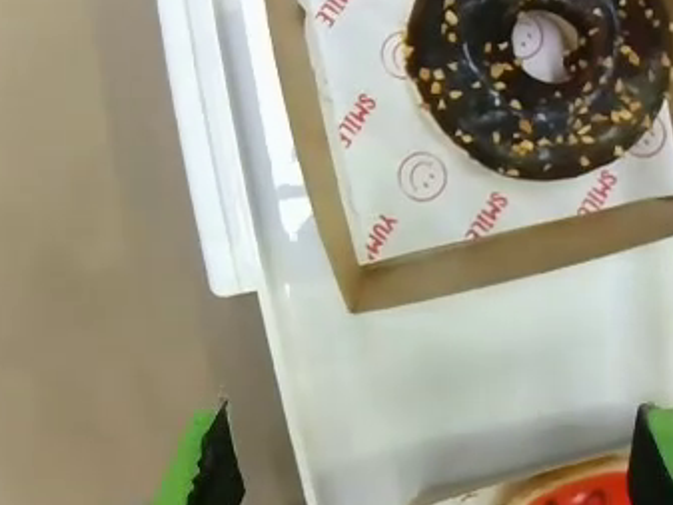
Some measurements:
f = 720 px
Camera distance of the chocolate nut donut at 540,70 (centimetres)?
23.7 centimetres
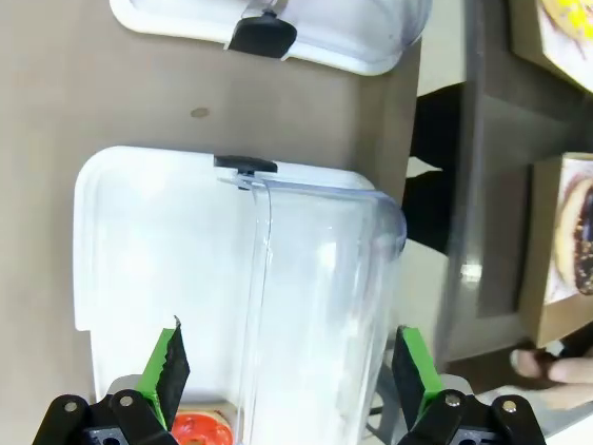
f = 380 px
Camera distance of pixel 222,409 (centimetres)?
38.1 centimetres
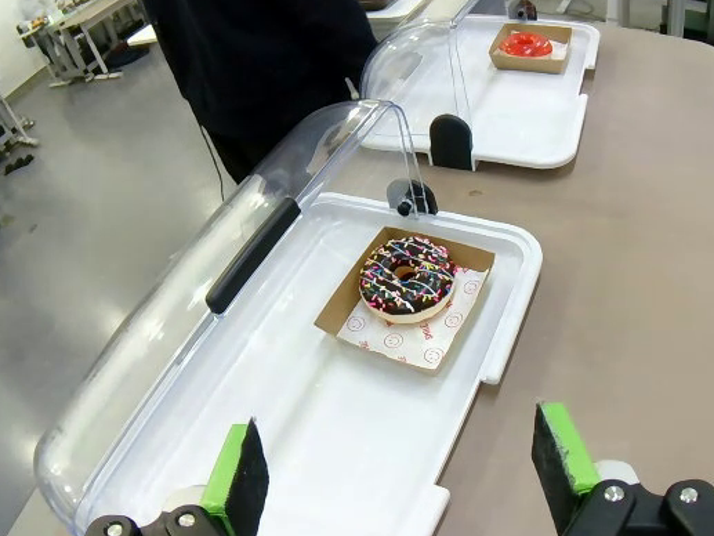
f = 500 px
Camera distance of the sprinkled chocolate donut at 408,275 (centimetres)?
47.8 centimetres
